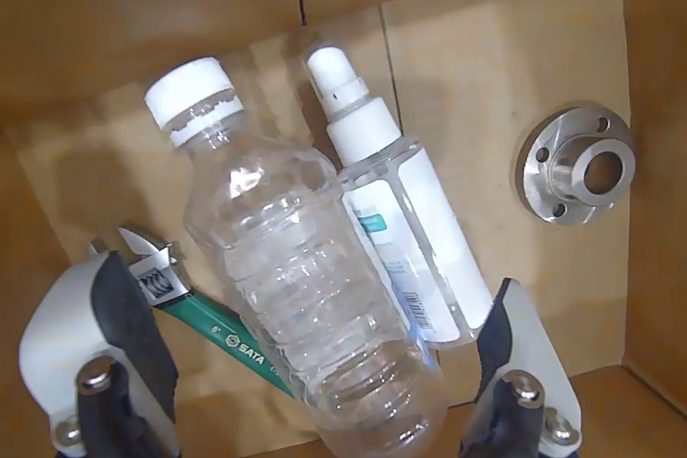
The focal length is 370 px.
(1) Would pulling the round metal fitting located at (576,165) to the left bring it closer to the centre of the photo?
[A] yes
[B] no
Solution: A
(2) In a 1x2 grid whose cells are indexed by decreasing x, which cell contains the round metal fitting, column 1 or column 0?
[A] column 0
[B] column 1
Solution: A
